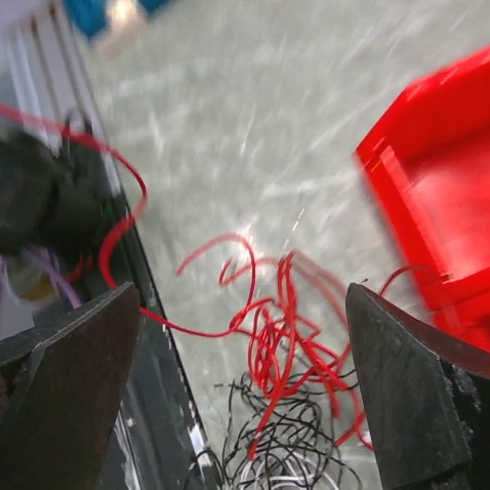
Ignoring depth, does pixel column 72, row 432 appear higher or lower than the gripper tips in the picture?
Lower
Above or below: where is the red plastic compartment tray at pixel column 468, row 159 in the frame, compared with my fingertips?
Above
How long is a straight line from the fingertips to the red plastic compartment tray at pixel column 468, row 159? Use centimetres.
About 22.0 centimetres
